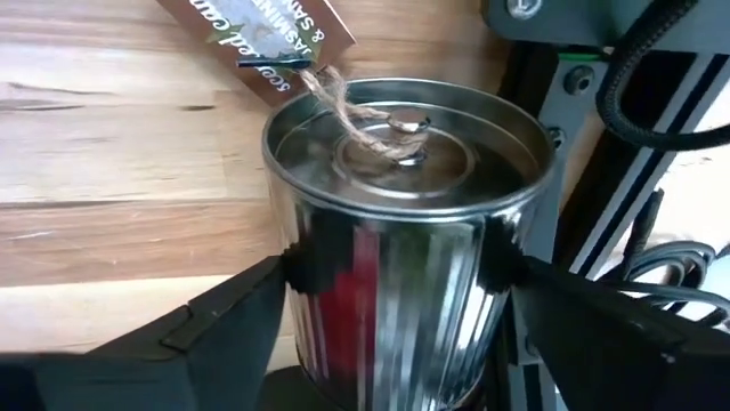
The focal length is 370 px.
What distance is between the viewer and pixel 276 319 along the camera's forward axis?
0.097 meters

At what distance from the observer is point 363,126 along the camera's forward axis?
0.101 meters

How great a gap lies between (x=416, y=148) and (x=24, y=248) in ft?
0.512

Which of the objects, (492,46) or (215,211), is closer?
(492,46)

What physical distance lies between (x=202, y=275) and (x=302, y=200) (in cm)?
11.0

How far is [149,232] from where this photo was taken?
0.145 meters

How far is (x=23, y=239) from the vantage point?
0.139m

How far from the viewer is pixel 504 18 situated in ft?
0.298

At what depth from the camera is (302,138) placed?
98mm

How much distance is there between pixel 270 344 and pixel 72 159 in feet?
0.315

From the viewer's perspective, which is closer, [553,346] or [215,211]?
[553,346]

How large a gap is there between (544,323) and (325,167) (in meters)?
0.066

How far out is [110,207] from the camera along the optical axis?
5.35 inches

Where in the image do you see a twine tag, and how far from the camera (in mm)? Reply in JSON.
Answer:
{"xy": [267, 34], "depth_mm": 105}

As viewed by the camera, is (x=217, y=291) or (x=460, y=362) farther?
(x=460, y=362)

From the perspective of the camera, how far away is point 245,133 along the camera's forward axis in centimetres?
12.7

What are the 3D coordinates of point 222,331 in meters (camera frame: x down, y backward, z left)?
(0.023, -0.068, 0.028)

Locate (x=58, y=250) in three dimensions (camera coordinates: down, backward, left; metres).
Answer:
(0.018, -0.144, 0.124)
